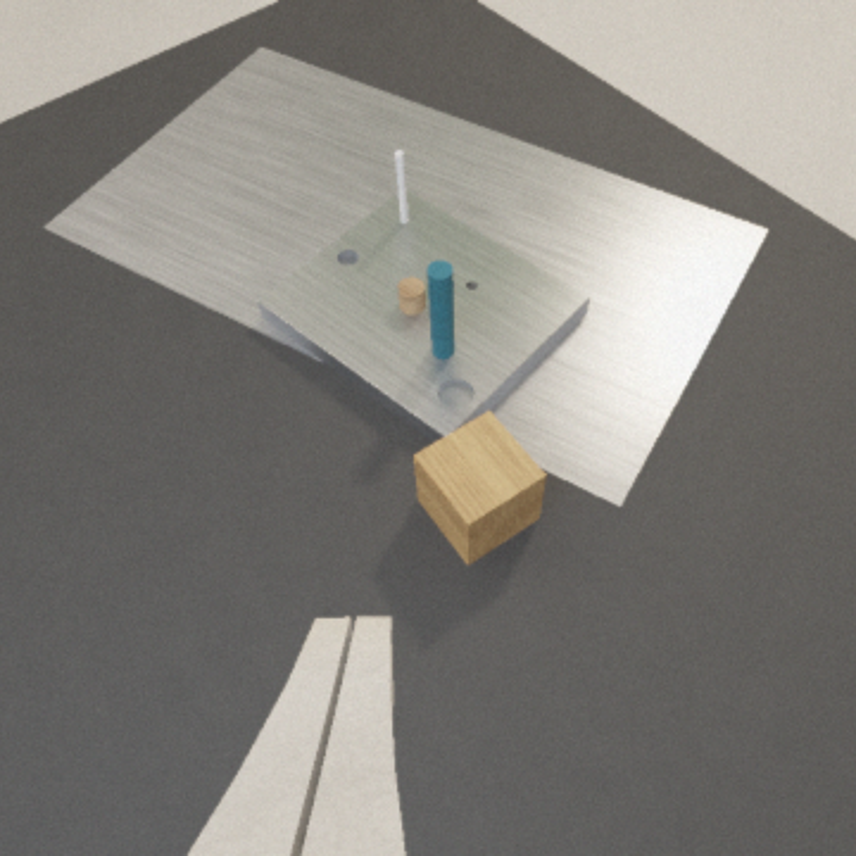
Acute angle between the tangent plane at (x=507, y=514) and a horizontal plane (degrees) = 89
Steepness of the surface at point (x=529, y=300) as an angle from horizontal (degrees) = 0
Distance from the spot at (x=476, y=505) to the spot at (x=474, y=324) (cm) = 13.4
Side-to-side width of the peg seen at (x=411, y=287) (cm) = 1.5
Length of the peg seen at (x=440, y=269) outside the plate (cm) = 6.3
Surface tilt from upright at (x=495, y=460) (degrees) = 90
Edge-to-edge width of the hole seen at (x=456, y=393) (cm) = 1.9
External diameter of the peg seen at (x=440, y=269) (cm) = 1.3
